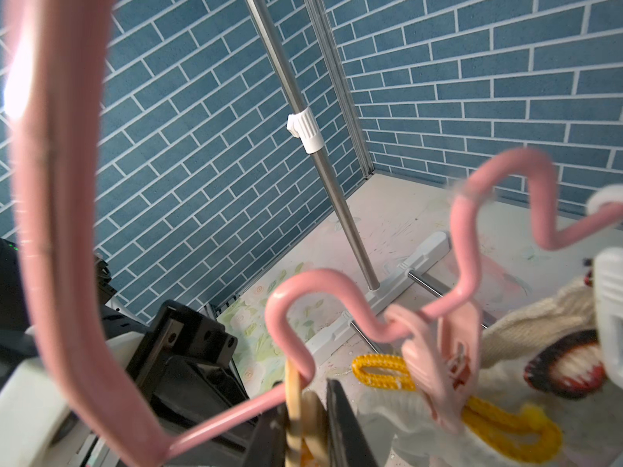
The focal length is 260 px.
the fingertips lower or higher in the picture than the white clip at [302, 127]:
Lower.
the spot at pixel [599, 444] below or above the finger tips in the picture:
Below.
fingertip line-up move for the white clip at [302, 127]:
1 mm to the right and 59 mm up.
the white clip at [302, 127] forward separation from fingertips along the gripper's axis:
314 mm.
